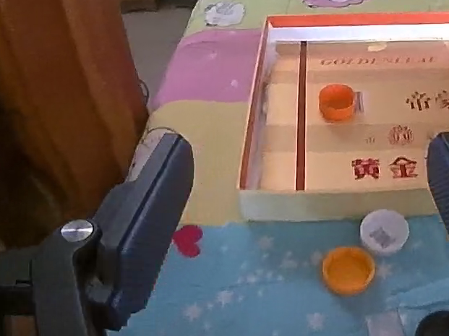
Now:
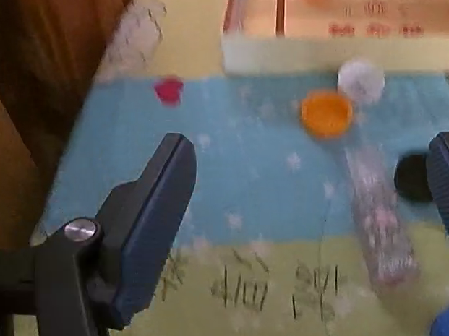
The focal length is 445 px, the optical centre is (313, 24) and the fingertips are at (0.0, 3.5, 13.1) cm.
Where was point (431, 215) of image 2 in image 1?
out of view
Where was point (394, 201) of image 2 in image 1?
out of view
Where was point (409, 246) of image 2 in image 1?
out of view
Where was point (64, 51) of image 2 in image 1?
[77, 191]
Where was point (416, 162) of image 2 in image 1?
[439, 318]
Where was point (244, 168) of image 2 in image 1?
[265, 327]
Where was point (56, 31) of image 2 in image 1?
[66, 173]
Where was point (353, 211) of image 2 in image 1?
out of view
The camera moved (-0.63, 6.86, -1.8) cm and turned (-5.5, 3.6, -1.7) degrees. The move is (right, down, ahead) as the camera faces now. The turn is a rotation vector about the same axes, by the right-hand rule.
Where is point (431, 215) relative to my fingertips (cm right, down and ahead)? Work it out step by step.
Same point in image 1: out of view, so can't triangulate
Estimated depth ≈ 21.3 cm
Right of the camera ≈ 6.2 cm
Down from the camera ≈ 10.1 cm
Offset = (right, down, depth) − fingertips = (6.2, 10.1, 21.3) − (0.0, 3.5, 13.1) = (6.2, 6.6, 8.2) cm
If I closed now, would that point be between the fingertips? no
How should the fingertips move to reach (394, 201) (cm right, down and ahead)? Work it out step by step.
Same point in image 1: out of view, so can't triangulate
Estimated depth ≈ 20.1 cm
Right of the camera ≈ 3.9 cm
Down from the camera ≈ 8.6 cm
Offset = (right, down, depth) − fingertips = (3.9, 8.6, 20.1) − (0.0, 3.5, 13.1) = (3.9, 5.1, 7.0) cm
If I closed now, would that point be between the fingertips? no
